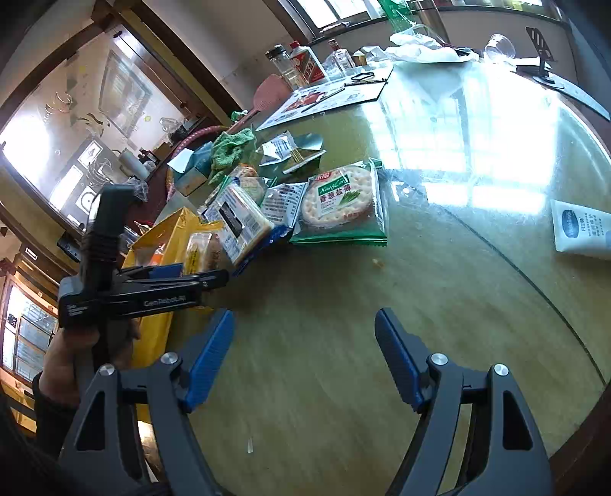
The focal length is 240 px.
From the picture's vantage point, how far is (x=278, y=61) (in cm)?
59.1

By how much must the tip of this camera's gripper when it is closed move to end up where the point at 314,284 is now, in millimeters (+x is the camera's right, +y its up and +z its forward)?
(10, 5, 96)

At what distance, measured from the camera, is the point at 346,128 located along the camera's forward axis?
0.319 meters

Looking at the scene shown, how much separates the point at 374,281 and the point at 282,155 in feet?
0.822

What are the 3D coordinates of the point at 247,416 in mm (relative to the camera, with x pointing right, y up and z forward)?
(-52, -155, 176)

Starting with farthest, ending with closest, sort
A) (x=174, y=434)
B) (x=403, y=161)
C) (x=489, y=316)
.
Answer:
1. (x=403, y=161)
2. (x=489, y=316)
3. (x=174, y=434)

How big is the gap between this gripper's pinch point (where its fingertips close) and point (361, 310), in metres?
0.074

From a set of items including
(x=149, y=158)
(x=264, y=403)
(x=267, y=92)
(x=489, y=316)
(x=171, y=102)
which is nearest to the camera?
(x=489, y=316)

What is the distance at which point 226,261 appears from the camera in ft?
0.778

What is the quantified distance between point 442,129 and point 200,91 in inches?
72.87

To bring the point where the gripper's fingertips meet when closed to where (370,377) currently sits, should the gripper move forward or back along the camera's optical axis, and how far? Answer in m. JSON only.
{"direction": "forward", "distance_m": 0.021}

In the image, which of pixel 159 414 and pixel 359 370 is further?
pixel 359 370

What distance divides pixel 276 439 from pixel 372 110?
439mm

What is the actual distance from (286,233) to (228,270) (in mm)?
76

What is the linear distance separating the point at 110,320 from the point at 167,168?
1491 millimetres

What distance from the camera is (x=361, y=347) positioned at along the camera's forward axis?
0.168 m

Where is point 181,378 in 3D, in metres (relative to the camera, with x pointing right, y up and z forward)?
(-0.043, -0.045, 0.066)

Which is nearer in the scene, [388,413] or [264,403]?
[388,413]

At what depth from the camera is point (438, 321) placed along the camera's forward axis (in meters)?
0.146

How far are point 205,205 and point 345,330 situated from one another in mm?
295

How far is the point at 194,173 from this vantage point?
47.5 centimetres

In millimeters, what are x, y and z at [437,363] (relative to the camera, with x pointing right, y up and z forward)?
(49, -41, 69)

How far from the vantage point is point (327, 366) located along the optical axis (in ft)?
0.569

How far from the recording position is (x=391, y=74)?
14.89 inches

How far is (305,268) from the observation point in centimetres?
24.2

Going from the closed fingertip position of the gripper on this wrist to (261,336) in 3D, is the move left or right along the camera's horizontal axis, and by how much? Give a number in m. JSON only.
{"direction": "left", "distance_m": 0.043}
